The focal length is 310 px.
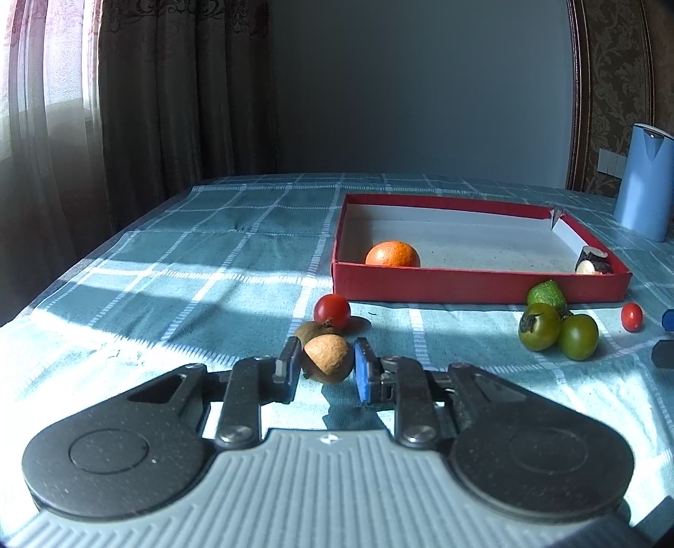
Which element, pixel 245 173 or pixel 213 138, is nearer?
pixel 213 138

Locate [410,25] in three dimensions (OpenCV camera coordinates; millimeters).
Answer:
(312, -924, 909)

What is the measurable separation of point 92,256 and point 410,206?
435mm

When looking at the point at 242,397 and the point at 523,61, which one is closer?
the point at 242,397

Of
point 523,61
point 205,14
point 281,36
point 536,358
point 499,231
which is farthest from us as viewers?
point 281,36

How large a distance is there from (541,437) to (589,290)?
257 millimetres

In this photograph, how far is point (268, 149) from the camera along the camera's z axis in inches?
50.55

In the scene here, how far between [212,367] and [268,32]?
54.98 inches

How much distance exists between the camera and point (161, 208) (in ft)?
1.64

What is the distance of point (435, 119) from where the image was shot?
3.464 feet

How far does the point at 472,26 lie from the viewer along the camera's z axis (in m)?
0.82

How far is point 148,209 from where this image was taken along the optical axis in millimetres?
801

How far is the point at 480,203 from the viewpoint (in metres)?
0.38

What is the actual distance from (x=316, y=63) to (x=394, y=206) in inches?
40.85

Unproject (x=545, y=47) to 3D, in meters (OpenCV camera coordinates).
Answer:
(0.806, -0.823, 0.736)

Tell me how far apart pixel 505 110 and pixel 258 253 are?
1111 mm

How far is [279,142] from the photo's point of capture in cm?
130.6

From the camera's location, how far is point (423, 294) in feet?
0.78

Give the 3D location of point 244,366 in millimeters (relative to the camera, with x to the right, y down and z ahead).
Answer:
(-27, 32, 95)

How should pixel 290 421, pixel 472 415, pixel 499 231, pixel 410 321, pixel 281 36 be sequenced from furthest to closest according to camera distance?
pixel 281 36 > pixel 499 231 > pixel 410 321 > pixel 290 421 > pixel 472 415

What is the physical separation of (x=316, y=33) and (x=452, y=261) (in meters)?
1.21

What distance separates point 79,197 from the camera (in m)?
0.58

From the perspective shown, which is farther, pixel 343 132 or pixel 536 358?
pixel 343 132
